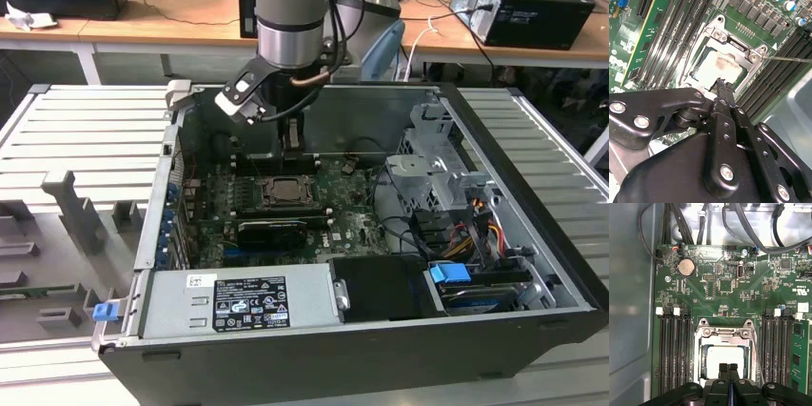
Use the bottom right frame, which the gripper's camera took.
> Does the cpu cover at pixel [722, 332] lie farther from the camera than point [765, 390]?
Yes.
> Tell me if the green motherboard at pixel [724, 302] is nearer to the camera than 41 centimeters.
Yes.
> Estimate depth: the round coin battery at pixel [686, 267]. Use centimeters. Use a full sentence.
The round coin battery at pixel [686, 267] lies at roughly 21 centimeters from the camera.
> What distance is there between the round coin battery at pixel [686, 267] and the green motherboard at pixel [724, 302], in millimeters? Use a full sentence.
The estimated distance from the green motherboard at pixel [724, 302] to the round coin battery at pixel [686, 267] is 62 millimeters.
